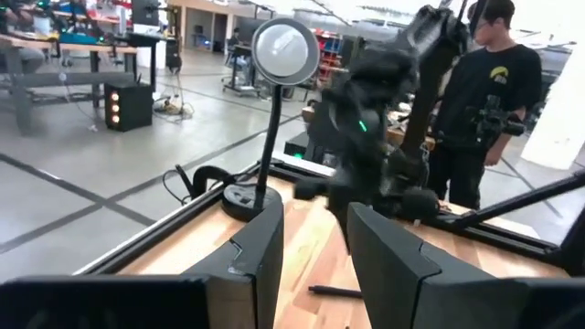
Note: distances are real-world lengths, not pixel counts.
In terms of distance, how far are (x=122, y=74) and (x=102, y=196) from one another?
203.4 cm

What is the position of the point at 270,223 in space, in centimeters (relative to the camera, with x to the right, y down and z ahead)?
(-0.7, 1.6, 8.5)

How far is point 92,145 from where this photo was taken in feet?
9.369

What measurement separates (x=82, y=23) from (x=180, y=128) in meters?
1.475

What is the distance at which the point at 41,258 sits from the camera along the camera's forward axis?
4.958 feet

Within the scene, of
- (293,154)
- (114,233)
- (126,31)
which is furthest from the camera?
(126,31)

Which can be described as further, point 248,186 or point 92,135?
point 92,135

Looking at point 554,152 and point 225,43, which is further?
point 225,43

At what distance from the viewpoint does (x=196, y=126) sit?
389.9 centimetres

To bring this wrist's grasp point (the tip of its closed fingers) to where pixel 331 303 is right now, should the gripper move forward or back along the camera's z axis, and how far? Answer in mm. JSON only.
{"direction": "forward", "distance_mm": 327}

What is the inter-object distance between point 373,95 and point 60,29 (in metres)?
3.698

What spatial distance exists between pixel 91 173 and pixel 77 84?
129.6 centimetres

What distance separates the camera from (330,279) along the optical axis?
0.486m

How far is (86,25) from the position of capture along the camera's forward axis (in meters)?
3.188

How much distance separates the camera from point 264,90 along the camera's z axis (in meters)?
5.801

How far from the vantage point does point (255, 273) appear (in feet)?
0.194

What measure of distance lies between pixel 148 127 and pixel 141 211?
1.877m

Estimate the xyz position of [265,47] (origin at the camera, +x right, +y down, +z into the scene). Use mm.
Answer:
(-54, -222, 550)

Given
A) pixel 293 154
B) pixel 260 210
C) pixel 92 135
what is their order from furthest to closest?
pixel 92 135
pixel 293 154
pixel 260 210

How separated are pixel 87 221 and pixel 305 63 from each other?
1.913 m

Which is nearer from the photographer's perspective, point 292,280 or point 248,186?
point 292,280

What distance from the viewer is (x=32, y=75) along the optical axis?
2720 mm

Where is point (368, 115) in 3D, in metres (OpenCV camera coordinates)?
(0.084, -0.058, 0.333)

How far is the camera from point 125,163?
8.676ft

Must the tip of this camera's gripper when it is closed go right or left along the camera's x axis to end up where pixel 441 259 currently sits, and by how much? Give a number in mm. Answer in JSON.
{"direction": "right", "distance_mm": 22}

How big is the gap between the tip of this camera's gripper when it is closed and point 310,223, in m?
0.529

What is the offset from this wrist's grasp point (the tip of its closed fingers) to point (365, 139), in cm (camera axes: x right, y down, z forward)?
(6.9, -5.0, 22.2)
